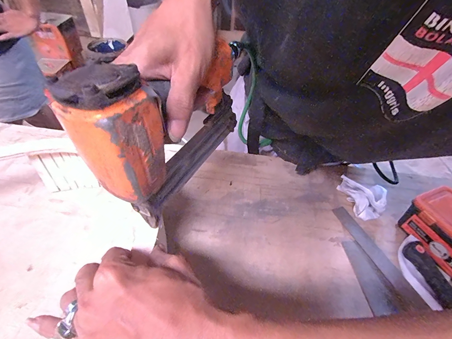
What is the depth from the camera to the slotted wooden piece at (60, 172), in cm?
40.0
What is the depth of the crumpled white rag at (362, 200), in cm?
43.7
